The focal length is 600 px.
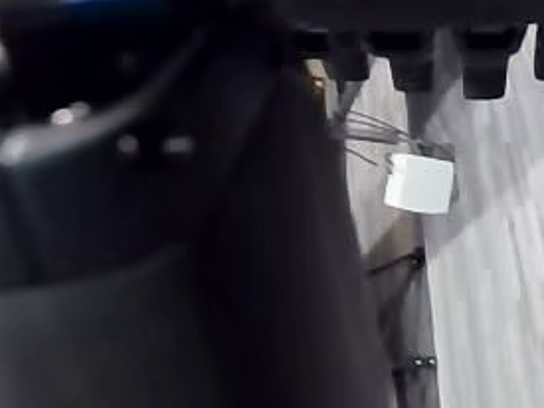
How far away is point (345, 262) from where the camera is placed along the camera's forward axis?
70 mm

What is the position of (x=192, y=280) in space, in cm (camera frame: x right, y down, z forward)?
(-0.7, 0.7, 5.7)

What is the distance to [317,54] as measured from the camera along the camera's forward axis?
0.341 feet

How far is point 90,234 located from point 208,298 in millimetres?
12

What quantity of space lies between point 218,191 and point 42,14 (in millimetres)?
23

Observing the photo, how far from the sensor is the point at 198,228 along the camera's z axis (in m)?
0.056

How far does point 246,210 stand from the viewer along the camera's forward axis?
60mm

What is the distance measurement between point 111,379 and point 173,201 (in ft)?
0.055

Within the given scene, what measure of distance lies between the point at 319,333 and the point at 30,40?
4.1 centimetres

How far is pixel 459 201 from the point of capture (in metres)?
1.507

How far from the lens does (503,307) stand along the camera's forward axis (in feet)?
4.236

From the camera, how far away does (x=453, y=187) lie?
1.536 m

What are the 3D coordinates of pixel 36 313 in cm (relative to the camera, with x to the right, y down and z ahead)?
(-1.9, 0.9, 5.6)

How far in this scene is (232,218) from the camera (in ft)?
0.192

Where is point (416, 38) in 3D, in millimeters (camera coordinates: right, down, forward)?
(26, -30, 106)

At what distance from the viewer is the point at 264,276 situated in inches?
2.43
